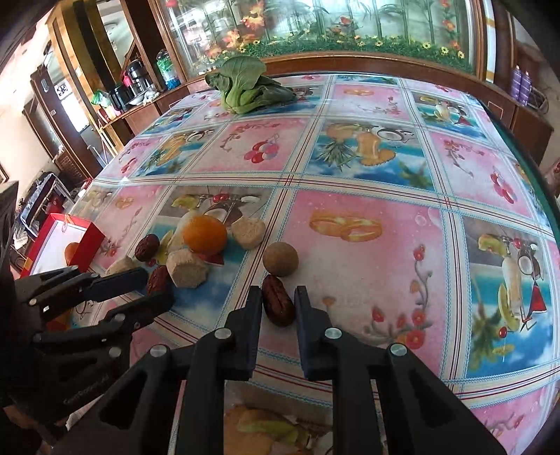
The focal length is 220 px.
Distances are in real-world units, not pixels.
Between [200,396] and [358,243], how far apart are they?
131 mm

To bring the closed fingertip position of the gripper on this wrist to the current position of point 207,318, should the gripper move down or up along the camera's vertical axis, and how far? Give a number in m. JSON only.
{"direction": "down", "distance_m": 0.019}

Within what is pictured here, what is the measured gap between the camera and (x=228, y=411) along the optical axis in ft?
0.309

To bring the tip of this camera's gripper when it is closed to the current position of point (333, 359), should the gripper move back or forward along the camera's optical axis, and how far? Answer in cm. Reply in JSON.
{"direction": "back", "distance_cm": 6.3}

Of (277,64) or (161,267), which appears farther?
(277,64)

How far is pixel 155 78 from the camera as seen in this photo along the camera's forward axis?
1.034 meters

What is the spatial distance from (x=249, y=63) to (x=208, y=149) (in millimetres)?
169

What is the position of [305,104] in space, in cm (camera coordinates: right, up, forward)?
(4.5, 21.5, 30.3)

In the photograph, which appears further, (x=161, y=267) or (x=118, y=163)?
(x=118, y=163)

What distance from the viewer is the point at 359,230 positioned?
0.149 m

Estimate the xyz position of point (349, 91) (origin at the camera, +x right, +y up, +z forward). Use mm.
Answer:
(128, 256, 303)

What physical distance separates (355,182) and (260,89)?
0.793 ft

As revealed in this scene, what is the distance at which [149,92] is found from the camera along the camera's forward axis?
1.041 metres

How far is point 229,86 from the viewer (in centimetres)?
28.8

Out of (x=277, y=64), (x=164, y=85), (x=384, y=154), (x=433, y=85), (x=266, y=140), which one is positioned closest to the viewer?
(x=384, y=154)

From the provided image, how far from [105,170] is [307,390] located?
0.518 meters

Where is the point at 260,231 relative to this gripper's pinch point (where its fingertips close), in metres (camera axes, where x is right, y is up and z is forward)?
(-0.013, 0.040, 0.022)

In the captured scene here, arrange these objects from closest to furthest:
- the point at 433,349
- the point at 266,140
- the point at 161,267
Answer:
the point at 433,349 → the point at 161,267 → the point at 266,140

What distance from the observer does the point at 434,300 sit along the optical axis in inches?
4.18

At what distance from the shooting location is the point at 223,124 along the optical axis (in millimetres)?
317

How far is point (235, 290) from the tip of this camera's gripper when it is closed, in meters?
0.032

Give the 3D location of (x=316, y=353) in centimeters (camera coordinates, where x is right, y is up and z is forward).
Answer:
(1.4, -4.3, 6.9)

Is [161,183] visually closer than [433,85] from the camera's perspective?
Yes

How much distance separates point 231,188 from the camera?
205mm

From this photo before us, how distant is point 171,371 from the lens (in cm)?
5.8

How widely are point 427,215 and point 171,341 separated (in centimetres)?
21.6

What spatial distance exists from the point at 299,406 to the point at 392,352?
0.067 metres
